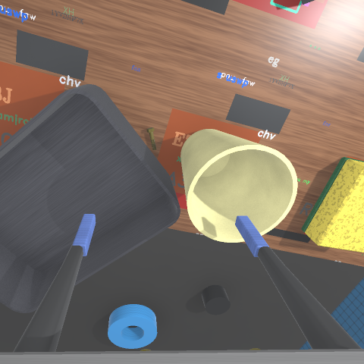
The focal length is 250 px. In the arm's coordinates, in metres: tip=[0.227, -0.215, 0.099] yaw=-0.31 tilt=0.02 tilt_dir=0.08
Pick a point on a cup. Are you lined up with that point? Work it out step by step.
Cup: pixel (235, 184)
Going straight down, the gripper lands at: (156, 170)
Error right in the picture ~ 0.071 m
Error up in the picture ~ 0.000 m
Picture right, in the arm's axes = (cos(yaw), sin(yaw)) = (cos(-0.31), sin(-0.31)) = (0.952, -0.305)
Picture up, in the arm's axes = (-sin(yaw), cos(yaw)) = (0.305, 0.952)
Move = error right * picture right + error up * picture up = 0.071 * (0.952, -0.305) + 0.000 * (0.305, 0.952) = (0.068, -0.022) m
Goal = tip + move = (0.227, -0.215) + (0.068, -0.022) = (0.295, -0.237) m
Distance to move = sqrt(0.068**2 + (-0.022)**2) = 0.071 m
Lined up (within 0.02 m)? 0.071 >= 0.02, so no
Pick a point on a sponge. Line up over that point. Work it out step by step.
Sponge: pixel (351, 206)
Going straight down, the gripper lands at: (156, 170)
Error right in the picture ~ 0.197 m
Error up in the picture ~ -0.024 m
Picture right, in the arm's axes = (cos(yaw), sin(yaw)) = (cos(-0.31), sin(-0.31)) = (0.952, -0.305)
Picture up, in the arm's axes = (-sin(yaw), cos(yaw)) = (0.305, 0.952)
Move = error right * picture right + error up * picture up = 0.197 * (0.952, -0.305) + (-0.024) * (0.305, 0.952) = (0.180, -0.083) m
Goal = tip + move = (0.227, -0.215) + (0.180, -0.083) = (0.407, -0.298) m
Distance to move = sqrt(0.180**2 + (-0.083)**2) = 0.198 m
Lined up before moving (within 0.02 m)? 0.198 >= 0.02, so no
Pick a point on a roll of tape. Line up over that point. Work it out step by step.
Roll of tape: pixel (132, 334)
Going straight down, the gripper lands at: (156, 170)
Error right in the picture ~ -0.022 m
Error up in the picture ~ -0.250 m
Picture right, in the arm's axes = (cos(yaw), sin(yaw)) = (cos(-0.31), sin(-0.31)) = (0.952, -0.305)
Picture up, in the arm's axes = (-sin(yaw), cos(yaw)) = (0.305, 0.952)
Move = error right * picture right + error up * picture up = -0.022 * (0.952, -0.305) + (-0.250) * (0.305, 0.952) = (-0.097, -0.231) m
Goal = tip + move = (0.227, -0.215) + (-0.097, -0.231) = (0.130, -0.446) m
Distance to move = sqrt((-0.097)**2 + (-0.231)**2) = 0.251 m
Lined up before moving (within 0.02 m)? 0.251 >= 0.02, so no
